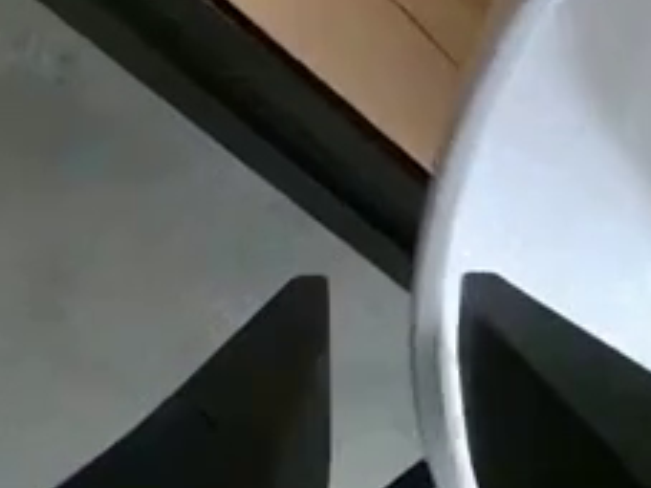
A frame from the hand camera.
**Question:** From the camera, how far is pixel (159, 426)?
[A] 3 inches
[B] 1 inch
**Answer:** [A]

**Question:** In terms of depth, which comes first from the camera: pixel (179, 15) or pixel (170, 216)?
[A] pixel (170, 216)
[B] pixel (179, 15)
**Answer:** [B]

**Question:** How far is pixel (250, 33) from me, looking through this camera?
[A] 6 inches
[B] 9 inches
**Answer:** [A]

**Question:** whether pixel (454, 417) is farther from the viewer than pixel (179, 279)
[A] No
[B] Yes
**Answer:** [A]

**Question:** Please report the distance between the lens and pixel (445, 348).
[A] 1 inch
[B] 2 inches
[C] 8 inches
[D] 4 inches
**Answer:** [D]

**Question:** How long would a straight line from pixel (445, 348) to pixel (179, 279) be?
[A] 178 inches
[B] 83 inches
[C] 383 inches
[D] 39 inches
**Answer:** [D]

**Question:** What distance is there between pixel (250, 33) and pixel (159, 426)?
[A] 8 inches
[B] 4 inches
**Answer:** [B]

